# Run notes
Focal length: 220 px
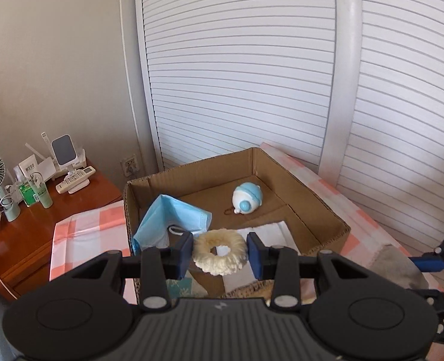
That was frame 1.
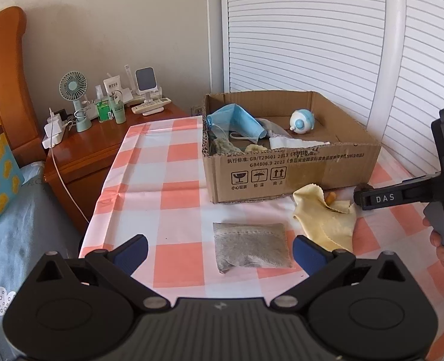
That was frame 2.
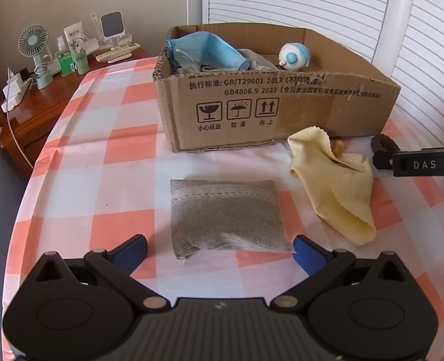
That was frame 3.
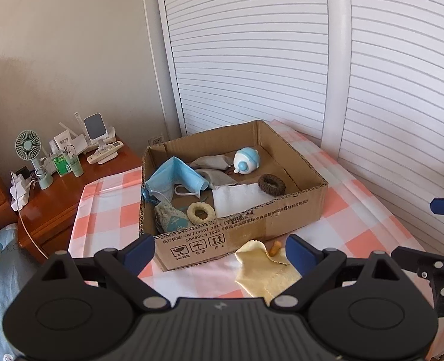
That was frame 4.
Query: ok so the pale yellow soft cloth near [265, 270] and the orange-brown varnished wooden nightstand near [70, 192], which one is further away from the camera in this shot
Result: orange-brown varnished wooden nightstand
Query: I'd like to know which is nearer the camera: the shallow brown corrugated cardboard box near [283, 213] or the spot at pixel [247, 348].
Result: spot at pixel [247, 348]
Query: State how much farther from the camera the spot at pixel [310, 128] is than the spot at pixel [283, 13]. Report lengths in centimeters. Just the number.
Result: 13.5
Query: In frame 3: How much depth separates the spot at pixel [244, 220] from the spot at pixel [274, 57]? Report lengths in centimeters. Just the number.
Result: 21.7
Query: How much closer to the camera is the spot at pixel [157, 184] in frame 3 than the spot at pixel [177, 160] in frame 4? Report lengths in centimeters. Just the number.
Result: 21.3
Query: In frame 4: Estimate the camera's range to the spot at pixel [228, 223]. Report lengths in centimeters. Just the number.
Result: 26.3
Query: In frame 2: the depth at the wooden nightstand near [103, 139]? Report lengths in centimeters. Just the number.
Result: 59.0
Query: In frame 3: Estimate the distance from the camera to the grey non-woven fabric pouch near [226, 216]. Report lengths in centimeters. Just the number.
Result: 14.4
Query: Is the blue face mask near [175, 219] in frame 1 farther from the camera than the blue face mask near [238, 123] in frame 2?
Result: no
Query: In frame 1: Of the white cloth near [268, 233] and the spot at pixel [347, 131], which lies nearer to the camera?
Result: white cloth near [268, 233]
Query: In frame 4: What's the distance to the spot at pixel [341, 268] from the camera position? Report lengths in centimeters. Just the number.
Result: 8.0
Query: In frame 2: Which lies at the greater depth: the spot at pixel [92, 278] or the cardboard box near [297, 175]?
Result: cardboard box near [297, 175]
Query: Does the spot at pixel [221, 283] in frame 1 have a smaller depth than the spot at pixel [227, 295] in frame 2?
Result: no
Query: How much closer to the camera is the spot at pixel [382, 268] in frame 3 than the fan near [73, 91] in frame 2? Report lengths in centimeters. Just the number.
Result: 51.1
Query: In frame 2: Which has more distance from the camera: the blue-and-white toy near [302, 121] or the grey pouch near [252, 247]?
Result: blue-and-white toy
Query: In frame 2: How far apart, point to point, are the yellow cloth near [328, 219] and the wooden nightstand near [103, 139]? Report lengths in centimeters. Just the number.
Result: 61.4
